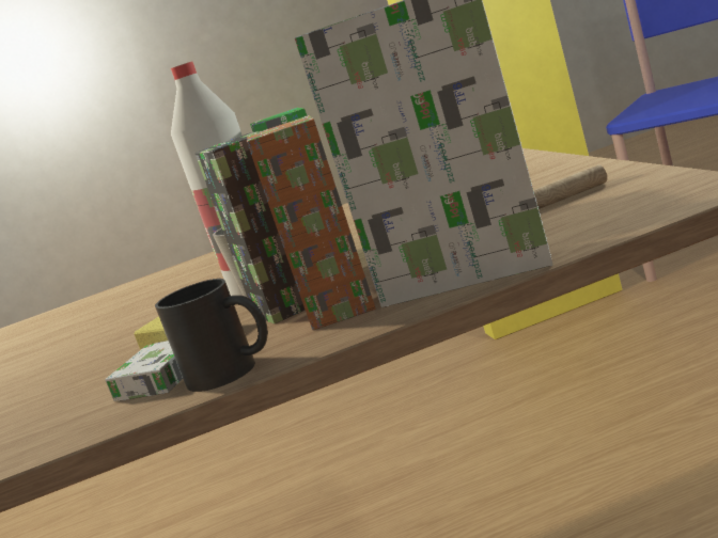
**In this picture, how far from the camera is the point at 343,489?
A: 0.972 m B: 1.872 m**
B

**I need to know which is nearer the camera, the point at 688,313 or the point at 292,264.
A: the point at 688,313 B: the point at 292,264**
B

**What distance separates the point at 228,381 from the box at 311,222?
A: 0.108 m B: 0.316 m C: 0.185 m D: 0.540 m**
C

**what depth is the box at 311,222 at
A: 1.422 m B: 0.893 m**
B

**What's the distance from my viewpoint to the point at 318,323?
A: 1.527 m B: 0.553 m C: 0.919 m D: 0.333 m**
C

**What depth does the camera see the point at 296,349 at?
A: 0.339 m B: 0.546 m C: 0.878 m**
C

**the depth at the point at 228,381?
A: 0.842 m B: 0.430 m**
A

